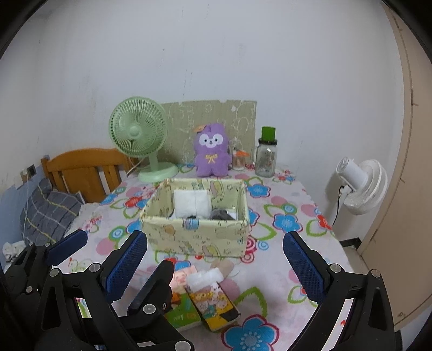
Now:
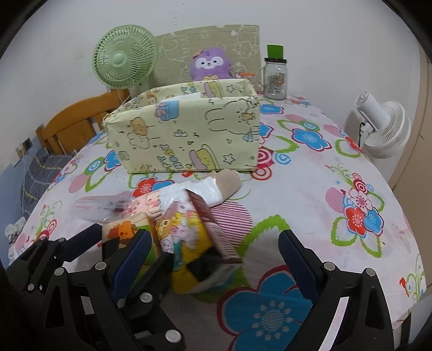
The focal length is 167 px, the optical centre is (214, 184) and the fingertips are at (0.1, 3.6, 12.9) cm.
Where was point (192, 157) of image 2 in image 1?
[203, 249]
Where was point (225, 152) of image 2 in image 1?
[225, 248]
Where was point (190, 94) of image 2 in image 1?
[199, 192]
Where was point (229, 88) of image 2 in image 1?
[228, 187]
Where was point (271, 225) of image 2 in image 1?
[251, 292]
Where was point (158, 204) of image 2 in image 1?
[184, 281]
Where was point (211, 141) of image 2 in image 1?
[217, 242]
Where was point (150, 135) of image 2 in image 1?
[176, 235]
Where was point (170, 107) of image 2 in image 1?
[193, 223]
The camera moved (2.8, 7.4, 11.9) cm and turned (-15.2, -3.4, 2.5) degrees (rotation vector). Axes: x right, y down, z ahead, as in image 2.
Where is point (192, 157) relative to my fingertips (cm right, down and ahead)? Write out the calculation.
Same point in image 1: (203, 249)
Lens distortion: too large to triangulate
Depth ≈ 20.2 cm
Right of the camera = (x - centre x) * depth / focal length = (192 - 214) * 20.2 / 167 = -2.7 cm
Down from the camera = (y - centre y) * depth / focal length = (157 - 184) * 20.2 / 167 = -3.3 cm
Offset = (right, down, depth) - fingertips = (-2.7, -3.3, 20.2) - (0.1, 3.6, 12.9) = (-2.8, -6.9, 7.3) cm
Between the fingers? no
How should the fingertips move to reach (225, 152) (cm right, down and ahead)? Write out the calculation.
Same point in image 1: (225, 248)
Lens distortion: too large to triangulate
Depth ≈ 19.4 cm
Right of the camera = (x - centre x) * depth / focal length = (225 - 214) * 19.4 / 167 = 1.3 cm
Down from the camera = (y - centre y) * depth / focal length = (152 - 184) * 19.4 / 167 = -3.7 cm
Offset = (right, down, depth) - fingertips = (1.3, -3.7, 19.4) - (0.1, 3.6, 12.9) = (1.2, -7.3, 6.5) cm
Between the fingers? no
